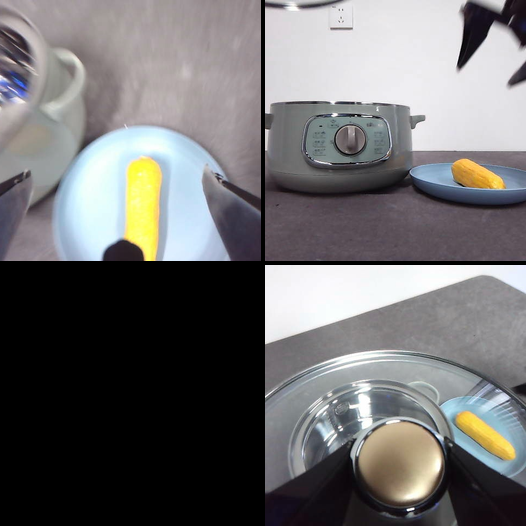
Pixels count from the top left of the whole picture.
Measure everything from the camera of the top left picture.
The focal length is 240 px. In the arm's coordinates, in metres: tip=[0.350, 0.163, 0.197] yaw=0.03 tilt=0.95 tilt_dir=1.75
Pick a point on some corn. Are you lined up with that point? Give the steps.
Corn: pixel (144, 202)
Going straight down, the gripper lands at: (145, 227)
Error right in the image ≈ 0.001 m
Error up in the image ≈ 0.024 m
Image right, in the arm's axes = (cos(yaw), sin(yaw)) = (cos(0.03), sin(0.03)) = (1.000, 0.030)
Image up, in the arm's axes = (-sin(yaw), cos(yaw)) = (-0.030, 1.000)
Move = error right × image right + error up × image up = 0.001 × (1.000, 0.030) + 0.024 × (-0.030, 1.000) = (0.000, 0.024) m
New position = tip + move = (0.350, 0.163) + (0.000, 0.024) = (0.350, 0.187) m
Distance to move = √(0.000² + 0.024²) = 0.024 m
Lined up (within 0.02 m)? 0.024 ≥ 0.02, so no
